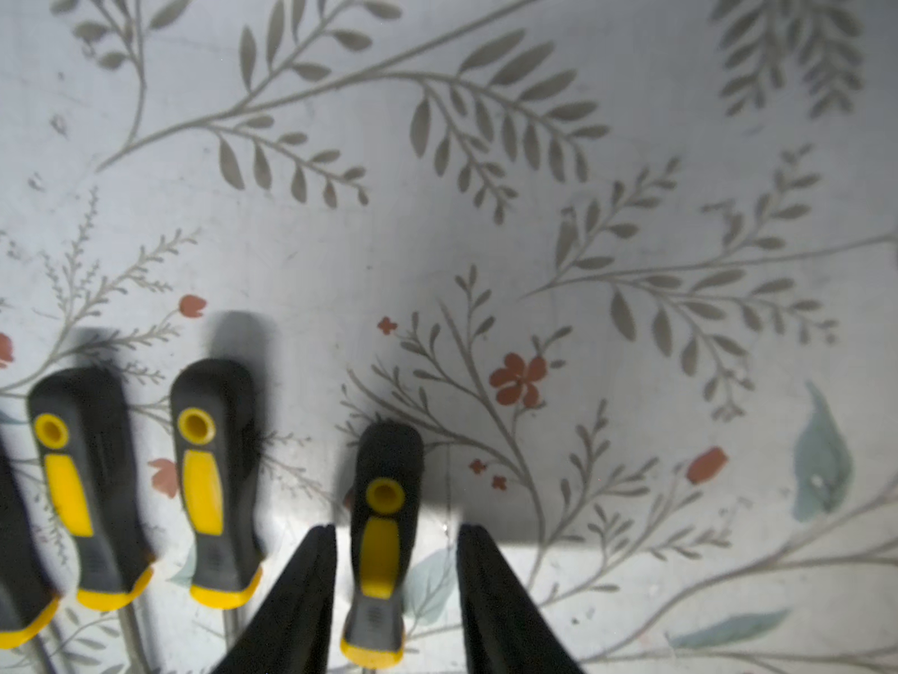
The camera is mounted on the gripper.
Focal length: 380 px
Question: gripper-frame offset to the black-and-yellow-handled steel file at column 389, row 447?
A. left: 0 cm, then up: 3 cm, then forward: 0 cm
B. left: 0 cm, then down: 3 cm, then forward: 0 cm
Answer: A.

